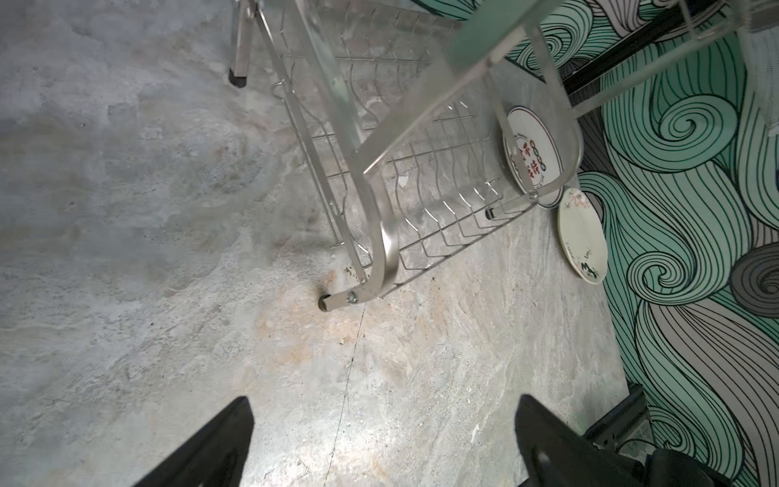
Query: my fingertips and the dish rack at (412,181), less than 20 cm apart? Return a boolean.
Result: false
